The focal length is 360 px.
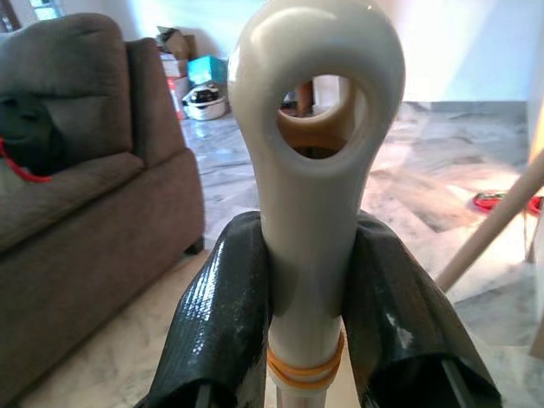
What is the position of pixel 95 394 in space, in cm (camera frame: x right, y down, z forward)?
(-47.2, 50.8, 94.8)

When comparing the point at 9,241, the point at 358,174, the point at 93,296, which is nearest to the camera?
the point at 358,174

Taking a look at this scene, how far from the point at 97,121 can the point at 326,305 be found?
3.397 feet

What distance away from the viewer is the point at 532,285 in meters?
1.031

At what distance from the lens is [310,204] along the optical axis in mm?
66

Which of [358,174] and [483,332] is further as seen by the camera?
[483,332]

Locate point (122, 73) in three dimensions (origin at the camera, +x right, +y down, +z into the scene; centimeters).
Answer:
(-41.2, -36.1, 97.6)

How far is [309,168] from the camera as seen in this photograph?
6.2 centimetres

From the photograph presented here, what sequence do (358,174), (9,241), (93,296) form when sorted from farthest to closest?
(93,296)
(9,241)
(358,174)

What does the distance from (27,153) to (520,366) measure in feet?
4.388

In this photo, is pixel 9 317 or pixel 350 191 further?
pixel 9 317

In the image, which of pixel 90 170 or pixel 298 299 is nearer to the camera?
pixel 298 299

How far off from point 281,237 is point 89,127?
1045 millimetres

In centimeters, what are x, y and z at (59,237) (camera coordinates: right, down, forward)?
(-52.6, 8.3, 87.9)

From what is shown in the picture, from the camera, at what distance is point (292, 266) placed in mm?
76

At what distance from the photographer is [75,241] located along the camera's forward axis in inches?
35.71

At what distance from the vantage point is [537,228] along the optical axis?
41.72 inches

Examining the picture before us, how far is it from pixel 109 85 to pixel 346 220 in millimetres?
1044

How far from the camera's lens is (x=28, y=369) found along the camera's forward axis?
890mm

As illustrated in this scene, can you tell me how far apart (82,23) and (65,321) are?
0.779m

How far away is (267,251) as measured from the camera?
7.8 cm

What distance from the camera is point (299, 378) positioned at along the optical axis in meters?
0.103

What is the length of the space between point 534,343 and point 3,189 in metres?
1.413
